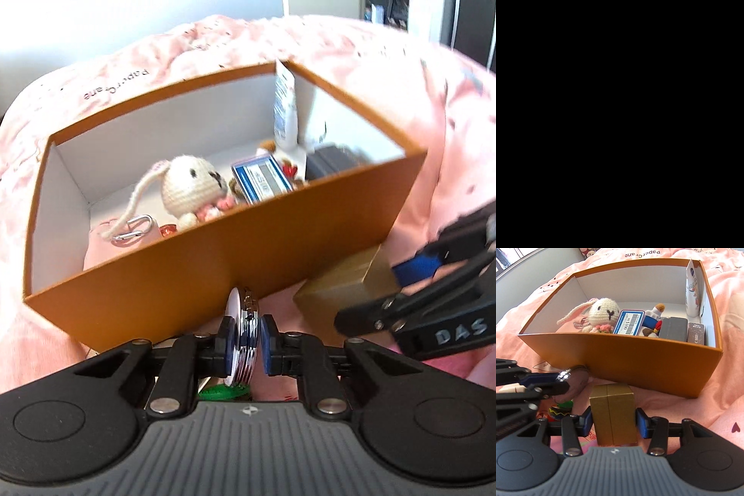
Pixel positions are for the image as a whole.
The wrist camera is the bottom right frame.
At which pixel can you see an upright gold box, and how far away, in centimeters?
(614, 400), 12.3 centimeters

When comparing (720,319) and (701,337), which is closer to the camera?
(701,337)

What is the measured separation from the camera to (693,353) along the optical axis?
0.342 feet

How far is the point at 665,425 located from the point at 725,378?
0.480 feet

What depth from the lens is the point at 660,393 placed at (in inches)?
7.75

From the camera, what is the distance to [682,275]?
0.21m

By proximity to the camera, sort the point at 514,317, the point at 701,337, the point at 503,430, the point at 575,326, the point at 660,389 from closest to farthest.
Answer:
1. the point at 503,430
2. the point at 701,337
3. the point at 660,389
4. the point at 575,326
5. the point at 514,317

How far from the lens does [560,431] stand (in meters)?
0.09

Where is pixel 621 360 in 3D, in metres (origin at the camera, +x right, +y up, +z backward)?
(0.002, 0.012, -0.159)

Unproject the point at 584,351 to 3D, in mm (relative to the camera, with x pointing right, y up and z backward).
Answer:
(-43, 25, -170)

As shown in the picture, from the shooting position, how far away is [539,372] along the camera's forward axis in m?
0.28

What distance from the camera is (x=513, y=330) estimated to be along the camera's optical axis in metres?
0.30

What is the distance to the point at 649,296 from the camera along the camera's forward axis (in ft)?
0.96

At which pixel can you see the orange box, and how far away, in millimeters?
[637,362], 151 millimeters

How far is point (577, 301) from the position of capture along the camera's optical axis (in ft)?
1.08

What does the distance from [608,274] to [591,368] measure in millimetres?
223

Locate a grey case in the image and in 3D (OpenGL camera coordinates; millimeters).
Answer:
(674, 329), at (67, 52, -161)

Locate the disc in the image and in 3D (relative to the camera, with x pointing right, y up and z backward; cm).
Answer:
(578, 381), at (-5.9, -1.4, -19.7)

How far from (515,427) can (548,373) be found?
0.10m

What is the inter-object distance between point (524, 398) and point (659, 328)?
0.20m

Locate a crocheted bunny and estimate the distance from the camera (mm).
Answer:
(603, 311), 209 mm

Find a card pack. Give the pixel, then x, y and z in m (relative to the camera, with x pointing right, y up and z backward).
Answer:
(696,335), at (0.100, 0.049, -0.164)
